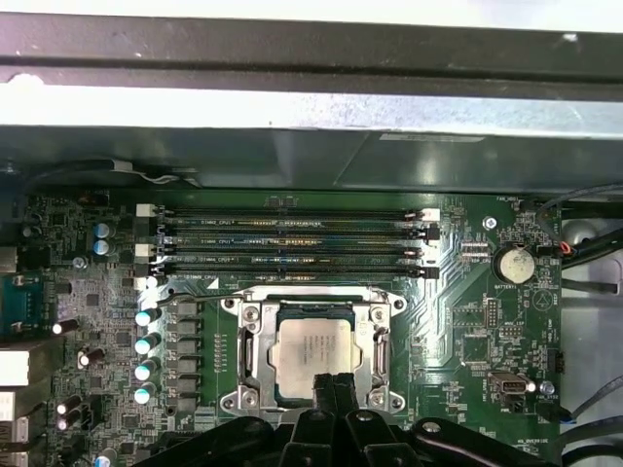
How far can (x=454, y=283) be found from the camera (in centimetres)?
22.2

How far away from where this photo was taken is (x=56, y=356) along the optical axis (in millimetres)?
207

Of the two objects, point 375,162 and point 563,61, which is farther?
point 375,162

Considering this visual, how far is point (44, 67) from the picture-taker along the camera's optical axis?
0.214 ft

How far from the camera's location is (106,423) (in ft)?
0.700

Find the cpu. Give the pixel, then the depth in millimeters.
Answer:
(313, 358), 210 millimeters

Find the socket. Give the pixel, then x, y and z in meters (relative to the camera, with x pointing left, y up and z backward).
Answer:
[251, 360], at (0.032, -0.066, -0.210)

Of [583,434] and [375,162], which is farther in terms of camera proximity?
[583,434]

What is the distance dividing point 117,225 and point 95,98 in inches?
6.50

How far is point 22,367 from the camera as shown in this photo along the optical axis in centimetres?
18.3

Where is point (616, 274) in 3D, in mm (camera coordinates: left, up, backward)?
(-195, -23, -243)

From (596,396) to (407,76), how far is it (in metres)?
0.251

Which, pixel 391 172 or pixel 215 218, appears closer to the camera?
pixel 391 172

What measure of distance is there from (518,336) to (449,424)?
5.55 inches

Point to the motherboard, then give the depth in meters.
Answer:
[466,320], 0.222 meters

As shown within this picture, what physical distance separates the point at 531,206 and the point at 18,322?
0.962 feet

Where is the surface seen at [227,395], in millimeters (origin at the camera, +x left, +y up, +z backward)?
(46, -88, -215)

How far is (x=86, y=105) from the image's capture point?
6.6 centimetres

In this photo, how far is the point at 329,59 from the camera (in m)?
0.066

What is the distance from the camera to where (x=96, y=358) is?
20.8 centimetres
